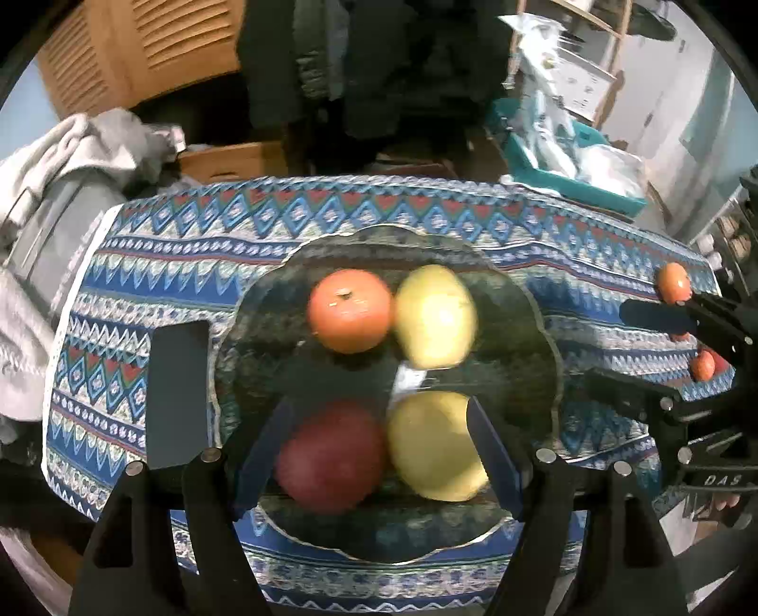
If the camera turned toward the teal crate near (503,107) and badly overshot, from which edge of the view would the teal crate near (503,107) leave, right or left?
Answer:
left
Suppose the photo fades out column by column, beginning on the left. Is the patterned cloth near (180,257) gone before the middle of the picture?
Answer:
yes
